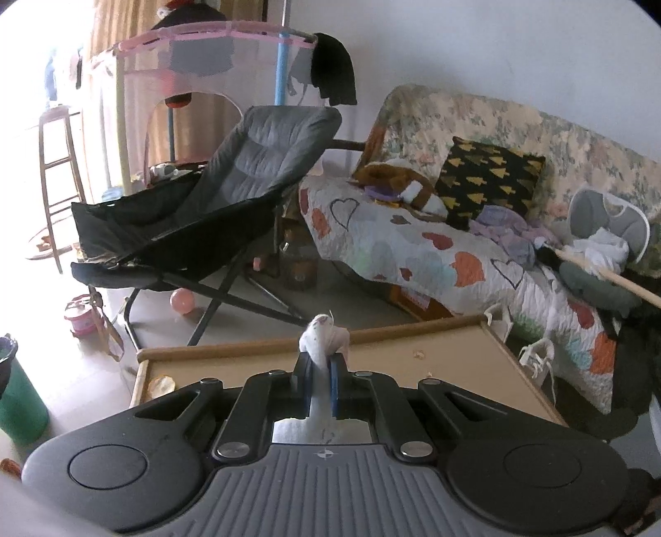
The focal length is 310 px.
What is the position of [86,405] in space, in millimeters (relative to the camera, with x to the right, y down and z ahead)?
(-747, 370, 700)

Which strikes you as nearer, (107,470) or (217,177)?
(107,470)

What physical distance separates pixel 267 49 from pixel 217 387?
1.346m

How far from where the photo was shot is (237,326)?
1051mm

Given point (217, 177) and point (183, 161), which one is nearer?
point (217, 177)

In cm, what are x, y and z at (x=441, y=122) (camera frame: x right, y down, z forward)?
(50.3, -72.4, 116.2)

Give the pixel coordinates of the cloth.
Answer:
(322,335)

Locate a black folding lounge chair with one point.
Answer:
(215, 207)

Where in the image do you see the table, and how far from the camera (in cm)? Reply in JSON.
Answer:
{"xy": [446, 355], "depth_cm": 38.2}

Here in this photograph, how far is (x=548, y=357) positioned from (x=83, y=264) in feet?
3.326

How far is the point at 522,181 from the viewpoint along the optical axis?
2.961 ft

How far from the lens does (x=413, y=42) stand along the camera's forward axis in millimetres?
1208

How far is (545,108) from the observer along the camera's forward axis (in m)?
0.929

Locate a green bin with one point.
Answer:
(17, 397)

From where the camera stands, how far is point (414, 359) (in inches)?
14.75

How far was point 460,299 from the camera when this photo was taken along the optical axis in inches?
30.48

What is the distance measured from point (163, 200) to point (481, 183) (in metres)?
1.130

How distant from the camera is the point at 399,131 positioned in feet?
4.269

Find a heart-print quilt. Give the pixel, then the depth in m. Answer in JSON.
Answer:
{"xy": [434, 248], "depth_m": 0.818}

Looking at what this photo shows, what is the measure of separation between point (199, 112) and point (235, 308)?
6.241ft

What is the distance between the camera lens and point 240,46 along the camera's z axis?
90.6 cm

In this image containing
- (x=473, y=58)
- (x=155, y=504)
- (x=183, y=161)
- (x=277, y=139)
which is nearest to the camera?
(x=155, y=504)
